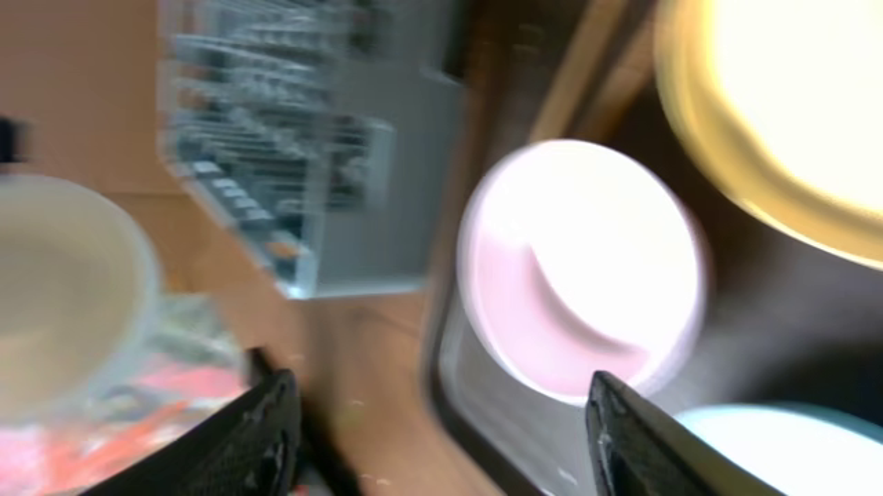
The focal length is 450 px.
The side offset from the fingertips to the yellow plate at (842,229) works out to 0.14 meters right.
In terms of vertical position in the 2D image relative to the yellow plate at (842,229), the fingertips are further down.
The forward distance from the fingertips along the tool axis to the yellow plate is 0.08 meters.
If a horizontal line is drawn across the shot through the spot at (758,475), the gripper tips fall above it.
